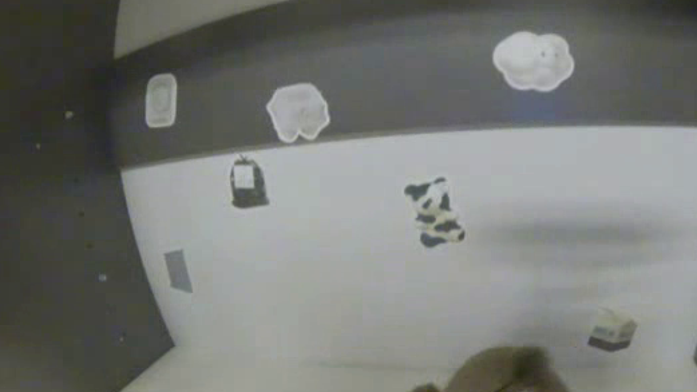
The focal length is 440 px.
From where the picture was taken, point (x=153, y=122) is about 0.358 m away.
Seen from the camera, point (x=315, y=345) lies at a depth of 0.360 m.
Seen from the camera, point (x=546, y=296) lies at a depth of 0.280 m.
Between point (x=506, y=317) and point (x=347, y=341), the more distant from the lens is point (x=347, y=341).
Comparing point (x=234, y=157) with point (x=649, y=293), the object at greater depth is point (x=234, y=157).
